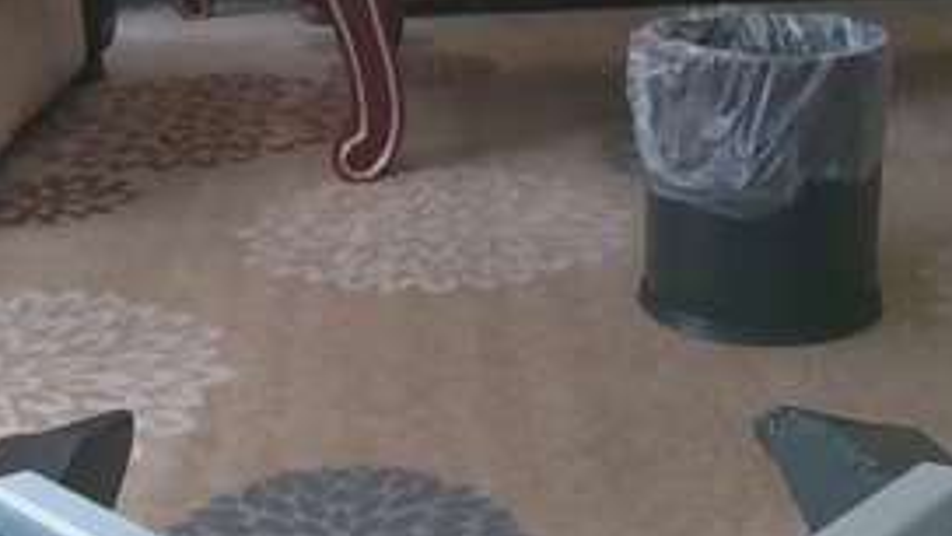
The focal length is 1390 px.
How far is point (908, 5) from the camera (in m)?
2.803
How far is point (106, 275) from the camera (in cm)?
148.6
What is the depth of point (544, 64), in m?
2.405
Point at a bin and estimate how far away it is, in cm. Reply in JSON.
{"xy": [754, 103], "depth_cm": 117.2}
